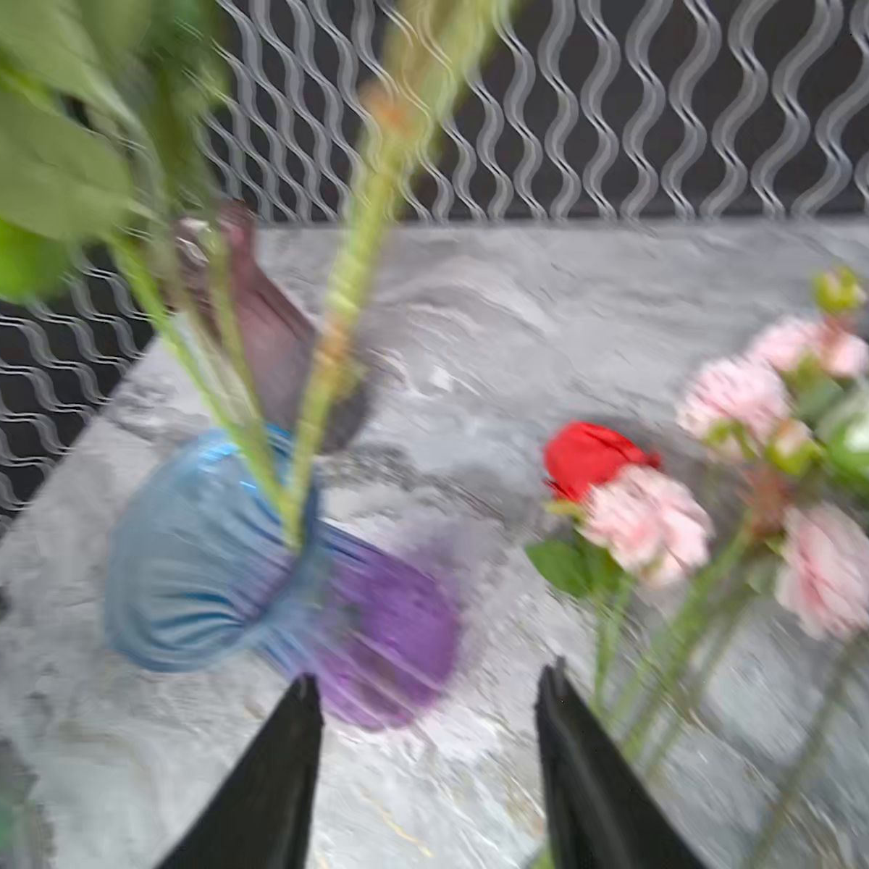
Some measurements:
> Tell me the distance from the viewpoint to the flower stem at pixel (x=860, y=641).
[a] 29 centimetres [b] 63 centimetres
a
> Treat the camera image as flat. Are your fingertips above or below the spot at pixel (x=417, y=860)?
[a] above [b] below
a
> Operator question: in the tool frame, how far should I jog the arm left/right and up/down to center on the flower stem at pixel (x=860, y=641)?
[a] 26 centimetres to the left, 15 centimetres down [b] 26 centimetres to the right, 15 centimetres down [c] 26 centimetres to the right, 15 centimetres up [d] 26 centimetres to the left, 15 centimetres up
b
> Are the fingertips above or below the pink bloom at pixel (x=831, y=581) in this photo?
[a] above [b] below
b
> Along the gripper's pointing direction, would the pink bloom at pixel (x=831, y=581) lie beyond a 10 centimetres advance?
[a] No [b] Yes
b
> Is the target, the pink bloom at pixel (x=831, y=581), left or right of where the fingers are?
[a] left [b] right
b
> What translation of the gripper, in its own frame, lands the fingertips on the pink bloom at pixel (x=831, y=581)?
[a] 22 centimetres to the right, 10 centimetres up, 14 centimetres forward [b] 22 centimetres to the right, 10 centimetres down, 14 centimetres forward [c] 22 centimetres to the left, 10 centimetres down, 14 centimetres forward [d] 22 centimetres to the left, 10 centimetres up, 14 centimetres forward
b
